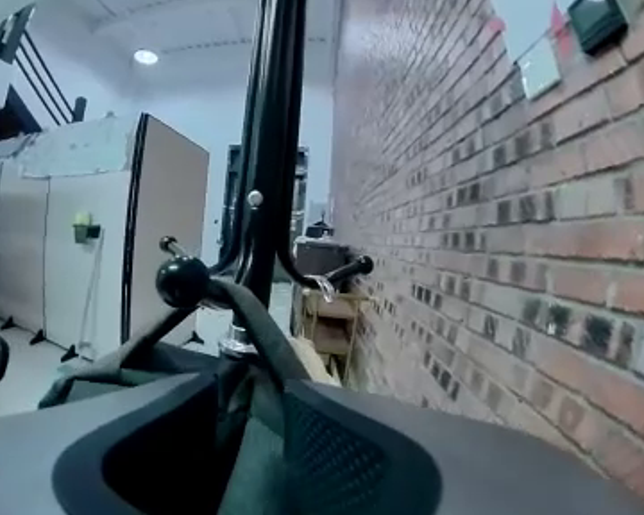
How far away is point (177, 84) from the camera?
420.2cm

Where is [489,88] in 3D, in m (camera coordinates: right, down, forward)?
(0.398, -0.373, 0.531)

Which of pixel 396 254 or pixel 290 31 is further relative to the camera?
pixel 396 254

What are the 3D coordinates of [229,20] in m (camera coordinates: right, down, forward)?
(-1.420, -4.226, 3.632)

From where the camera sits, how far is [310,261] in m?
2.028

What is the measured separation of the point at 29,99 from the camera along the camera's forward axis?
185.1 cm

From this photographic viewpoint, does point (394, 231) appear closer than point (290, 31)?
No

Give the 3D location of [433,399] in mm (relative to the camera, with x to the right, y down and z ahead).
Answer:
(318, 385, 699)

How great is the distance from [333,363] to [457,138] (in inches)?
63.97

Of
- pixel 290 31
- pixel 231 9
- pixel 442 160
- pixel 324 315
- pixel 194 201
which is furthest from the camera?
pixel 231 9

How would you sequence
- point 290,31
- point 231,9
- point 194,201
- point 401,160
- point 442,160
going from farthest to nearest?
1. point 231,9
2. point 194,201
3. point 401,160
4. point 442,160
5. point 290,31

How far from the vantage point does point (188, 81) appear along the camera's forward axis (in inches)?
165.62

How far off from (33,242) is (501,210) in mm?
2552

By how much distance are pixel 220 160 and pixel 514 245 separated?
15.608 feet

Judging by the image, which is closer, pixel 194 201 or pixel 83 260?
pixel 83 260

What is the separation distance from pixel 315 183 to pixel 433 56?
12.846 feet

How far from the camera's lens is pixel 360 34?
79.61 inches

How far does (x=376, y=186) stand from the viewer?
159.9cm

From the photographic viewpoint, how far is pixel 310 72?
4.578 m

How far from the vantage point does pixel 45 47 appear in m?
1.980

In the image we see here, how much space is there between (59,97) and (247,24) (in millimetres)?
3413

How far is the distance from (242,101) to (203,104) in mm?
764

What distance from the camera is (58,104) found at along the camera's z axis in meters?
2.274
